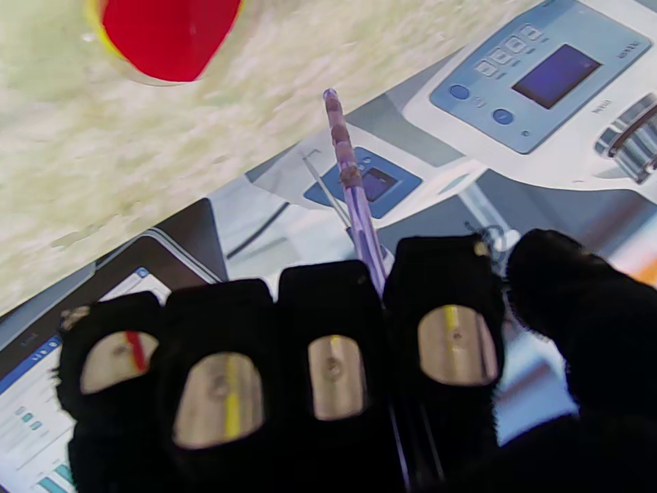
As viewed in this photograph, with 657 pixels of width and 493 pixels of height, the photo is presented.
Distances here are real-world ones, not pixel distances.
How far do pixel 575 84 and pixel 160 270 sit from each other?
65.0 cm

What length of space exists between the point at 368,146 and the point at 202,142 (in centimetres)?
25.4

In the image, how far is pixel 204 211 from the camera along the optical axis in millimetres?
492

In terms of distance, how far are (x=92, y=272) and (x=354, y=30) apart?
1.408ft

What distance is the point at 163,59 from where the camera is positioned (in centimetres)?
20.9

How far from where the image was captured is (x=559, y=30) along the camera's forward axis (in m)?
0.571

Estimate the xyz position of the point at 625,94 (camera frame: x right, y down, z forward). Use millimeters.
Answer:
(451, -231, 553)

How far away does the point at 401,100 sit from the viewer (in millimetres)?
531

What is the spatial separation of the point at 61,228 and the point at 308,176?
0.283 meters

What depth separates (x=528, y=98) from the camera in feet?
1.766

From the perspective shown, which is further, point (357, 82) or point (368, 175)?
point (368, 175)

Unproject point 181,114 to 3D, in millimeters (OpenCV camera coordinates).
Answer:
(-107, -97, 275)

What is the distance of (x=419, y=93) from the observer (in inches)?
21.03

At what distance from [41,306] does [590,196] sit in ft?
2.465

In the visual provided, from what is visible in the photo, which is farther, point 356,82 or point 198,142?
point 356,82

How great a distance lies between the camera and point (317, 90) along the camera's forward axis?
367 mm

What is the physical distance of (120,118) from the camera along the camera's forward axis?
242 millimetres

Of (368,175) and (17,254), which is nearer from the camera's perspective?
(17,254)

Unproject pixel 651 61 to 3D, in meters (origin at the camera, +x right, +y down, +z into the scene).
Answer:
(0.512, -0.294, 0.573)

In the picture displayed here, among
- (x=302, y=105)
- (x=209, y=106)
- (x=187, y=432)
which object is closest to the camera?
(x=187, y=432)

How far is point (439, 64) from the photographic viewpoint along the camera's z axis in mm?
544

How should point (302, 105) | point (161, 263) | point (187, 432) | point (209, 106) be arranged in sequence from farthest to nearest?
point (161, 263)
point (302, 105)
point (209, 106)
point (187, 432)

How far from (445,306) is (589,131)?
614 mm
